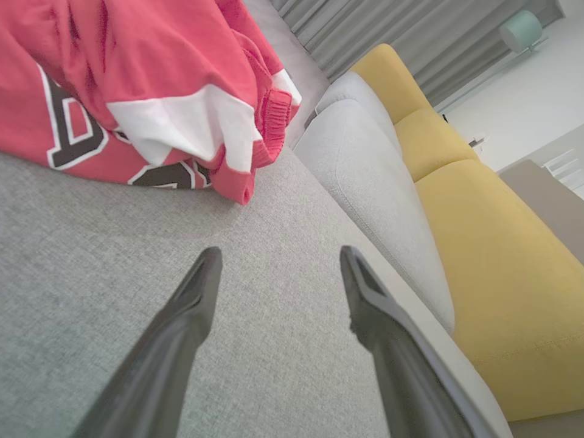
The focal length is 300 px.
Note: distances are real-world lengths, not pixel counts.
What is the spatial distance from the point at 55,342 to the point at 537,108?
2640 mm

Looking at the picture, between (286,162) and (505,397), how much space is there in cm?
88.5

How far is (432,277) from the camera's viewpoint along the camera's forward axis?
0.76 meters

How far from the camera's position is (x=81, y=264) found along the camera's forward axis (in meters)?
0.13

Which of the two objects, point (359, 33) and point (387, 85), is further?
point (359, 33)

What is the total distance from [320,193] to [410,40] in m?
3.44

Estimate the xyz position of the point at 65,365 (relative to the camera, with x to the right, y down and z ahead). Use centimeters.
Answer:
(-9.2, 5.9, 11.1)

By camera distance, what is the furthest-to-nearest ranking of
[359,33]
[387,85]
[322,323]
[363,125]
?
[359,33] → [387,85] → [363,125] → [322,323]

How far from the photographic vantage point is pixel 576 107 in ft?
5.62

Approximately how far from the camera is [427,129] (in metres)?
2.09

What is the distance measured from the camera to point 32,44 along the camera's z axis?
0.427 feet

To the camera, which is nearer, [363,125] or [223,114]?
[223,114]

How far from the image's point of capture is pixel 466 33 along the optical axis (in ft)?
9.83

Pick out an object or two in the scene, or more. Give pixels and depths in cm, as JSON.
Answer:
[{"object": "garment", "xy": [73, 78], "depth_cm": 13.5}]

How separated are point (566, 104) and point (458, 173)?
1.02 meters

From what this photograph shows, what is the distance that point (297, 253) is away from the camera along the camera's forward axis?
0.856ft

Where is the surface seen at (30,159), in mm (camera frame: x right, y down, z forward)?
(-123, -28, 132)

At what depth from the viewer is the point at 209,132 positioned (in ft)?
0.53
